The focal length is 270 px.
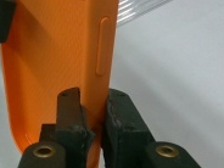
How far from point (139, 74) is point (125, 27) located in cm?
7.9

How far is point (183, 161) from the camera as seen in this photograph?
0.069 meters

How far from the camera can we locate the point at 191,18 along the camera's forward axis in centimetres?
31.4

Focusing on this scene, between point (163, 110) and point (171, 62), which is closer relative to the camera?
point (163, 110)

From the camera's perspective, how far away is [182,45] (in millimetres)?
288

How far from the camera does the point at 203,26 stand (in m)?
0.303

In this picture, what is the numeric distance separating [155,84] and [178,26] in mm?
88

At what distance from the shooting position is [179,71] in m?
0.266

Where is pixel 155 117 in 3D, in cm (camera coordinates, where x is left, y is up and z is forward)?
(-3.6, -2.9, 23.6)

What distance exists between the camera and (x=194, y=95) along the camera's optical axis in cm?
24.5

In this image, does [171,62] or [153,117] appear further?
[171,62]

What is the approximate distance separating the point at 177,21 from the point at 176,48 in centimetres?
4.4

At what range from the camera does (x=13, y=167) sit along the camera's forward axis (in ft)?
0.725

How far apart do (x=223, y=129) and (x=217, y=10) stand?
15.4 cm

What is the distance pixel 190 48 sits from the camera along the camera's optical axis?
0.284 metres

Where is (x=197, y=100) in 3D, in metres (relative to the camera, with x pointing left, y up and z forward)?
(-0.072, -0.014, 0.241)

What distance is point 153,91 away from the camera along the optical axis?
0.254 metres

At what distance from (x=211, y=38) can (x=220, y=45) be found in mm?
13

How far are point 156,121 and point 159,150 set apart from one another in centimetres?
16.3

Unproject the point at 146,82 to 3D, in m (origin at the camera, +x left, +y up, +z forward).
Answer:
(-0.032, 0.002, 0.263)
